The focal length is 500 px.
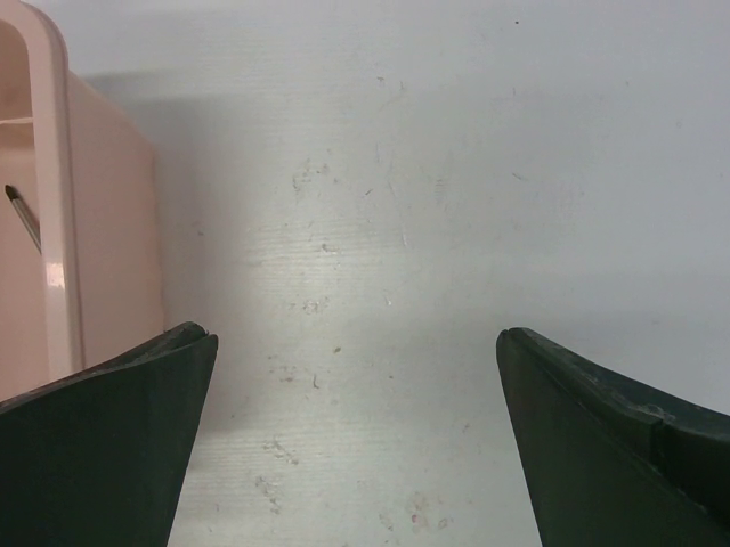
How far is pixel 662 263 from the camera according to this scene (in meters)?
0.34

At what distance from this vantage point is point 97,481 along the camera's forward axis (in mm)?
86

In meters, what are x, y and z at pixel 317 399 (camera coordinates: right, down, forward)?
(-0.034, 0.090, 0.354)

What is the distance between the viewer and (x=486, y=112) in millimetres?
350

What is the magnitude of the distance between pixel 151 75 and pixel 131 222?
0.431 ft

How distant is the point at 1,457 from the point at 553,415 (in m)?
0.10

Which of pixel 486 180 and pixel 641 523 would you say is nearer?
pixel 641 523

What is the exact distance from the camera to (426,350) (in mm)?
350

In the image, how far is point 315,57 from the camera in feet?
1.18

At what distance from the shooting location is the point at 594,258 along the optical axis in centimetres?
34.4

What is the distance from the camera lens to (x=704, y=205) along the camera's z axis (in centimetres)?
34.0

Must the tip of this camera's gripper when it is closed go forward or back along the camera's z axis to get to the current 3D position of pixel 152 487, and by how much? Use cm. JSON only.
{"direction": "back", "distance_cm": 4.0}

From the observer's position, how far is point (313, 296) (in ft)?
1.17

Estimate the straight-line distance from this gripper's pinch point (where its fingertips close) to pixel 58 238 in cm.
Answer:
15.5

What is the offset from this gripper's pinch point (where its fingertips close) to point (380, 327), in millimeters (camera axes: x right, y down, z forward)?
(14, 20, 203)

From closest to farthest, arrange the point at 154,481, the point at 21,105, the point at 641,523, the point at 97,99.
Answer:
1. the point at 641,523
2. the point at 154,481
3. the point at 97,99
4. the point at 21,105

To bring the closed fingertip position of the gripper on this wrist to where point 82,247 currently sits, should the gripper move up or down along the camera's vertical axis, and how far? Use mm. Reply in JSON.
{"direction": "up", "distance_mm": 30}

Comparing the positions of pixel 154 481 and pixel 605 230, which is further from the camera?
pixel 605 230

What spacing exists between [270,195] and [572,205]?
0.21 m

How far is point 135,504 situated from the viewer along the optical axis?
10.1 centimetres

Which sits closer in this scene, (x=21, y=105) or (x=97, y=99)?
(x=97, y=99)

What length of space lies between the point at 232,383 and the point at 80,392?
0.28m

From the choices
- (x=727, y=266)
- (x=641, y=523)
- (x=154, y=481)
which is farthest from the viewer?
(x=727, y=266)

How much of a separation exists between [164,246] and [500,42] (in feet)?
0.93

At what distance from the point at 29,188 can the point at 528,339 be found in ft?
1.28

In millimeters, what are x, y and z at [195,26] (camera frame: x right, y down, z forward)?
(-126, -184, 364)

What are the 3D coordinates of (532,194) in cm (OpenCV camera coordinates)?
(11.7, -5.6, 34.8)
